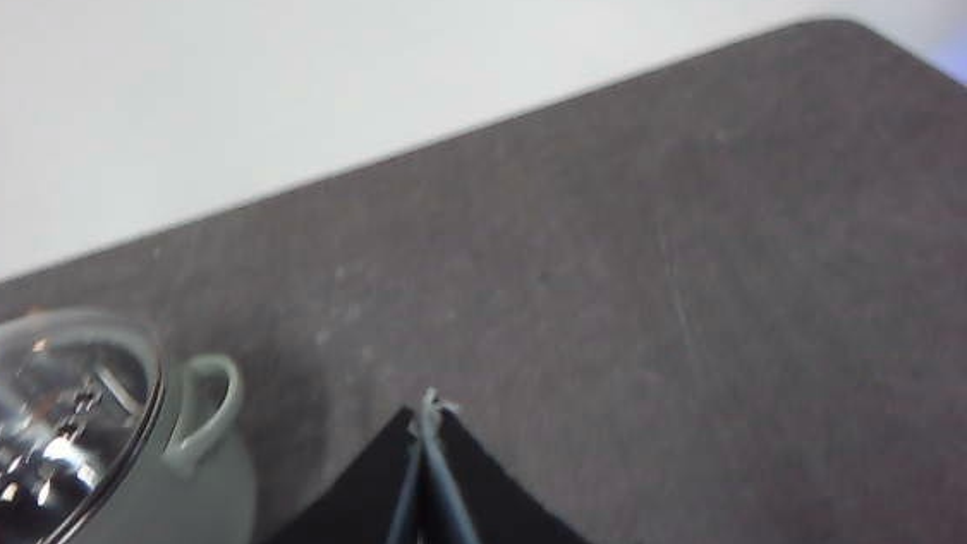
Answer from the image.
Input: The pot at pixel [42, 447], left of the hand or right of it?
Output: Left
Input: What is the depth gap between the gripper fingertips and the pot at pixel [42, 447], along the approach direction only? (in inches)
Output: 12 in
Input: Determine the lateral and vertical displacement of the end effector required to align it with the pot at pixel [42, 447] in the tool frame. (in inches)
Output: Left 9 in; down 8 in
